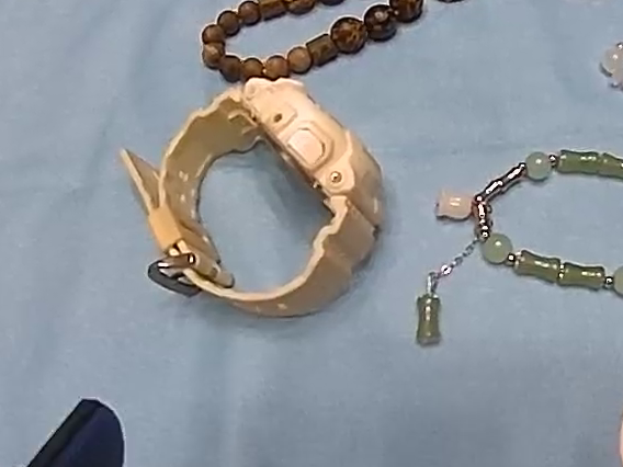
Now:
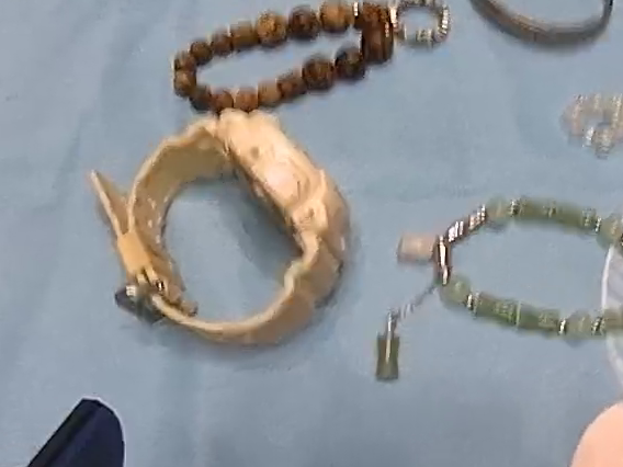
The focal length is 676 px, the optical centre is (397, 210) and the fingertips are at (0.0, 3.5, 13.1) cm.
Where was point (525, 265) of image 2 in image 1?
[568, 219]
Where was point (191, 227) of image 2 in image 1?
[225, 198]
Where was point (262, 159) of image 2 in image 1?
[287, 125]
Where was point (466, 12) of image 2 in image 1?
out of view
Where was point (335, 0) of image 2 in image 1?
out of view
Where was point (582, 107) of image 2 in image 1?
[622, 54]
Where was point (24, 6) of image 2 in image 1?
out of view
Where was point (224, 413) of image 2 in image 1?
[261, 386]
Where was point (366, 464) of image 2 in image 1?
[408, 432]
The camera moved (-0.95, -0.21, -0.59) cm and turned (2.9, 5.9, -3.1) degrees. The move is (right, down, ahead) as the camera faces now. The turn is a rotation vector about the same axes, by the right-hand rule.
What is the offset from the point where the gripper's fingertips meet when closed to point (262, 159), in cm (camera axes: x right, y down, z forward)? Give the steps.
Same point in image 1: (287, 125)
Lens distortion: small
Without the rotation = (287, 125) rotated by (-2.9, -5.9, 3.1) degrees = (219, 150)
Parallax in x = 219 - 262 = -43 px
Pixels from centre = 219 - 397 = -178 px
Depth = (focal length * move right - pixels from centre * move ahead) / parallax = (676 * (-0.95) - (-178) * (-0.59)) / (-43) = (-642.2 - 105.02) / (-43) = -747.22 / (-43) = 17.4 cm
Right of the camera = (x - centre x) * depth / focal length = (262 - 397) * 17.4 / 676 = -3.5 cm
Down from the camera = (y - centre y) * depth / focal length = (159 - 210) * 17.4 / 676 = -1.3 cm
Offset = (right, down, depth) - fingertips = (-3.5, -1.3, 17.4) - (0.0, 3.5, 13.1) = (-3.5, -4.8, 4.3) cm
If I closed now, would that point be between the fingertips? no
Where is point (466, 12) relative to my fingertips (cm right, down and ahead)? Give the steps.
Same point in image 1: out of view, so can't triangulate
Depth by eye ~ 24.7 cm
Right of the camera ~ 2.6 cm
Down from the camera ~ -7.5 cm
Offset = (right, down, depth) - fingertips = (2.6, -7.5, 24.7) - (0.0, 3.5, 13.1) = (2.6, -11.0, 11.6) cm
If I closed now, would that point be between the fingertips? no
